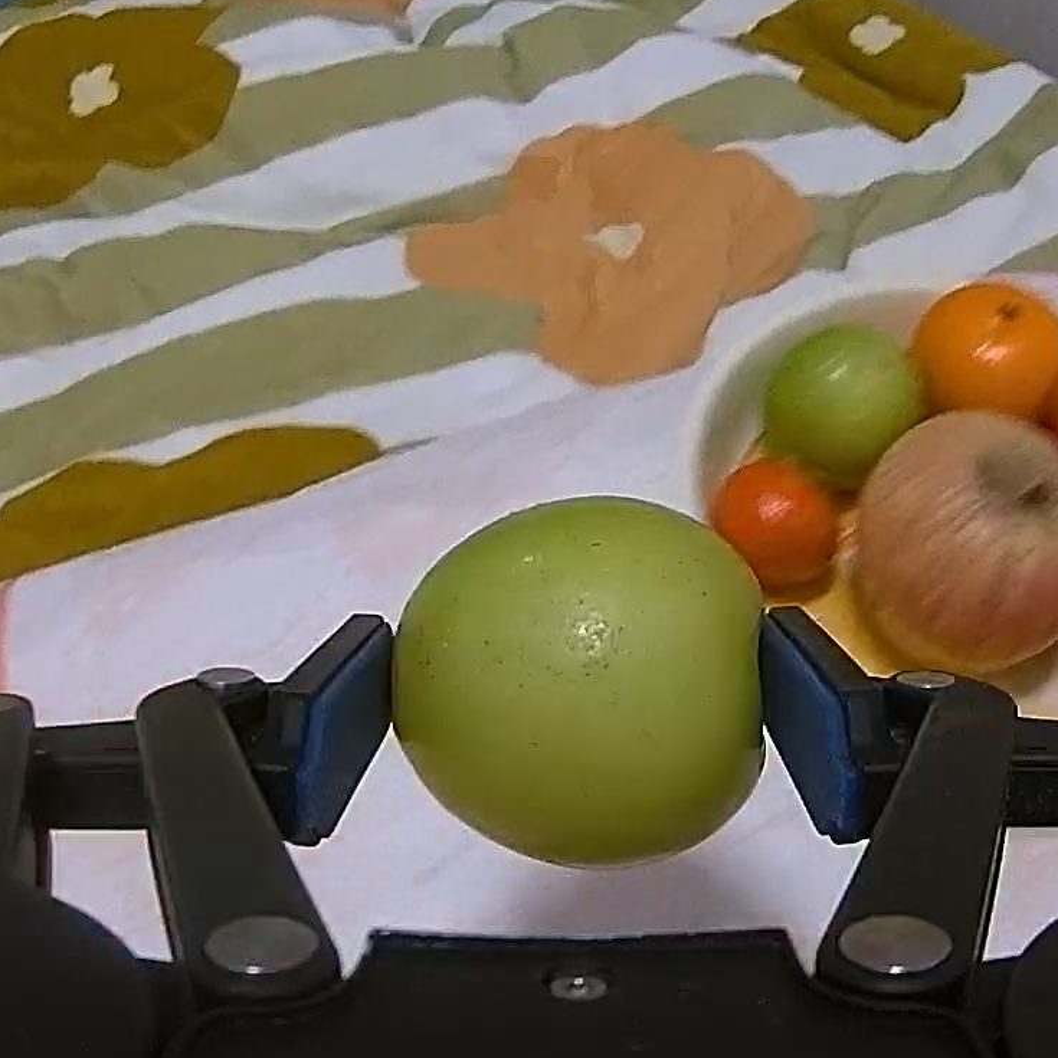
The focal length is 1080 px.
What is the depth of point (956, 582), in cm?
26.4
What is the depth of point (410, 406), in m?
0.64
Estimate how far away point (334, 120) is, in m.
0.80
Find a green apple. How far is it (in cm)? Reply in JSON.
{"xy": [577, 655], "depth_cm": 13.0}
